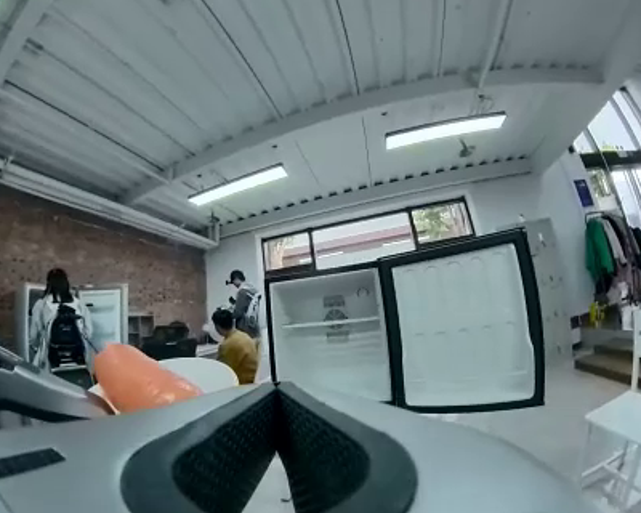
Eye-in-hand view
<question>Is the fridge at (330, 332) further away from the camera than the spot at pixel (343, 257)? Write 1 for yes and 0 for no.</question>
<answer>0</answer>
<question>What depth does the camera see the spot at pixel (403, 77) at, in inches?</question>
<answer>72.4</answer>
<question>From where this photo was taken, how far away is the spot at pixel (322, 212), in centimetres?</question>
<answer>398.8</answer>
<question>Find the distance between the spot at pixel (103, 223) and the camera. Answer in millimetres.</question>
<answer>2293</answer>
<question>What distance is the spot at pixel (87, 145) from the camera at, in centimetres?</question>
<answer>162.0</answer>
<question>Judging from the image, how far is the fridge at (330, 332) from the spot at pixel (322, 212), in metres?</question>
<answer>3.197</answer>
